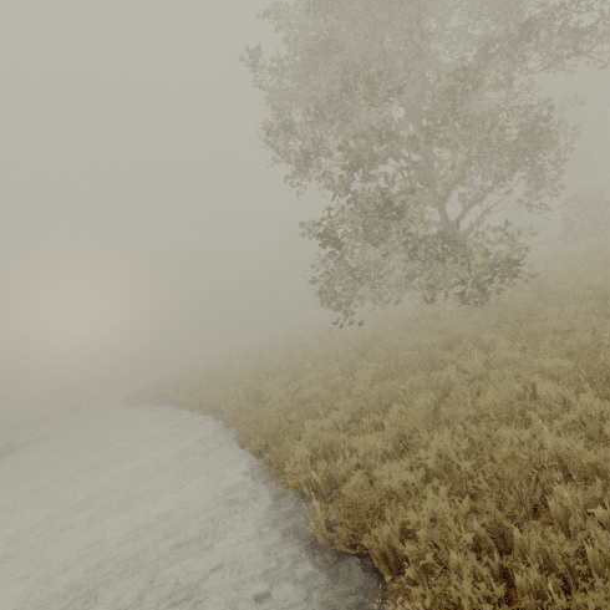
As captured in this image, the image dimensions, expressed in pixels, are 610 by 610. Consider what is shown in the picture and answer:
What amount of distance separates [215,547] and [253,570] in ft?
4.07

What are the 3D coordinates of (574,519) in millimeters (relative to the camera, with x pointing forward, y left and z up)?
(3439, -2248, -1791)

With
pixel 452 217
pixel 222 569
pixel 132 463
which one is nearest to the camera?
pixel 222 569

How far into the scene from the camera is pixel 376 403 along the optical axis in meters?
8.29

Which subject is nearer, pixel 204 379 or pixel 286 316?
pixel 204 379

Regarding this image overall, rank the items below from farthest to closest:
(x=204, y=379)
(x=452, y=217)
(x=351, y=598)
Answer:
1. (x=452, y=217)
2. (x=204, y=379)
3. (x=351, y=598)

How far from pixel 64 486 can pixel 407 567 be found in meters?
14.9

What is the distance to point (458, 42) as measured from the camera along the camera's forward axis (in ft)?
48.0

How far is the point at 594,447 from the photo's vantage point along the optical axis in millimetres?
4772

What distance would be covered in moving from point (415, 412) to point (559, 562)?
3.29 metres

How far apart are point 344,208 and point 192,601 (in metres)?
9.65

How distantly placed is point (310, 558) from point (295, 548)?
0.39 meters

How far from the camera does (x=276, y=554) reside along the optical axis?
5.24m

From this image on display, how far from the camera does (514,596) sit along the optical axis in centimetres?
331

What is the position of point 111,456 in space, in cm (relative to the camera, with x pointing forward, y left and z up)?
(1670, 807, -628)

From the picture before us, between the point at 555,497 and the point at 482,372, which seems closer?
the point at 555,497

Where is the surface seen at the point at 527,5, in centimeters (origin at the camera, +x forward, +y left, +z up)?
(1328, -754, 1017)

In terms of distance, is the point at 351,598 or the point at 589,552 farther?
the point at 351,598

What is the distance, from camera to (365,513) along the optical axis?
446 cm

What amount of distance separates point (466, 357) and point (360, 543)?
18.5 ft

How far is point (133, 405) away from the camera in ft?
106

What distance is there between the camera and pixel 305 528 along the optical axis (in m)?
5.47
